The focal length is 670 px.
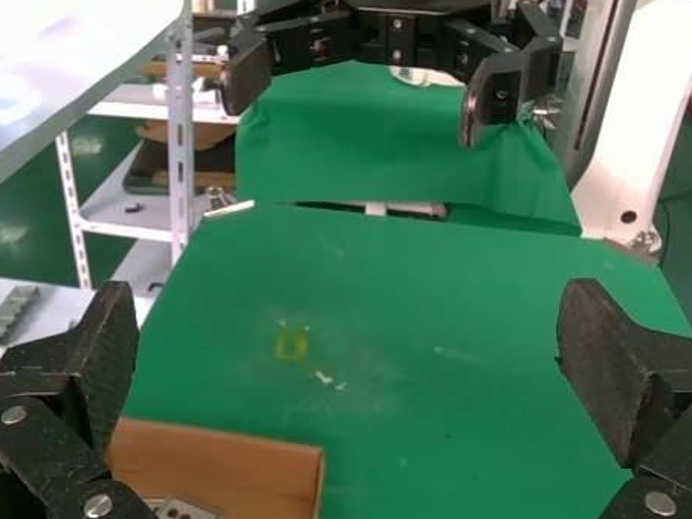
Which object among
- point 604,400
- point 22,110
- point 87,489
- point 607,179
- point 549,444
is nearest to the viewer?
point 87,489

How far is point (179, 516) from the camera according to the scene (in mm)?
498

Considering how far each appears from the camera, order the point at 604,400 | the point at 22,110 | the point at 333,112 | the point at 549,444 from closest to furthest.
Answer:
the point at 604,400
the point at 22,110
the point at 549,444
the point at 333,112

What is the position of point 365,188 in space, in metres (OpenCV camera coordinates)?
(0.040, -0.153, 1.441)

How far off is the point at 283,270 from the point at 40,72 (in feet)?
1.220

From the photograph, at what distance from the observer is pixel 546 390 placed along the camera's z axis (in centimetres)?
66.8

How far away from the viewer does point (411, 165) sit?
1.423 metres

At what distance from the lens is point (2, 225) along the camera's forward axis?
2.269m

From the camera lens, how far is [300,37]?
0.323 metres

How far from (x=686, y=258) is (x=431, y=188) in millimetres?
1634

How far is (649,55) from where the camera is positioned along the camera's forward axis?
1.788m

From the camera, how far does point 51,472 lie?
91 mm

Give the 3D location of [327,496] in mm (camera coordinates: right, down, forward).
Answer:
(-16, 194, 542)

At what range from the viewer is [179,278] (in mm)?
768

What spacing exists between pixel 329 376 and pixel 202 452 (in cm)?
17.3

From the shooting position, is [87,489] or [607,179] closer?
[87,489]

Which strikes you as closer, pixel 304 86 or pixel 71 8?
pixel 71 8

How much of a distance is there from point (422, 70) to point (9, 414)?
1400 mm

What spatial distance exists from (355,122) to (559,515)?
98.3 centimetres

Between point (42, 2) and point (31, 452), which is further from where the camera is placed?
point (42, 2)

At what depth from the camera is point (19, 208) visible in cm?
237.6

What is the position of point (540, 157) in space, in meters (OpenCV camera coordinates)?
(0.391, -0.207, 1.380)

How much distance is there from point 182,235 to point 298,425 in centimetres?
35.4
